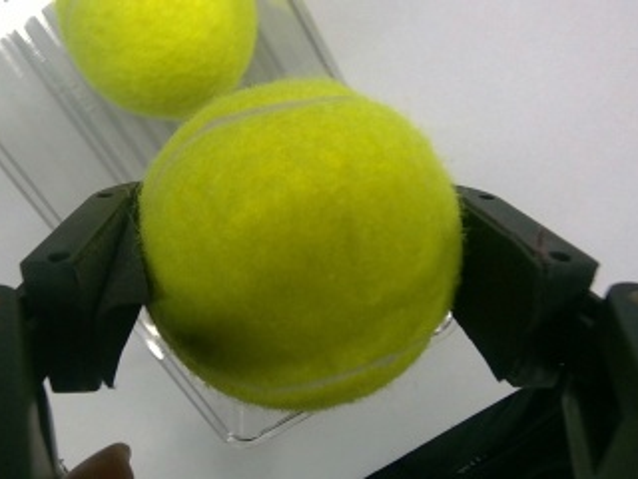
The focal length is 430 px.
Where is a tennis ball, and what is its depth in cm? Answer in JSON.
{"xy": [158, 50], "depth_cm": 12.8}
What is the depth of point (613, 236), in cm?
23.2
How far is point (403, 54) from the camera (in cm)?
19.7
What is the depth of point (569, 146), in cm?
21.6
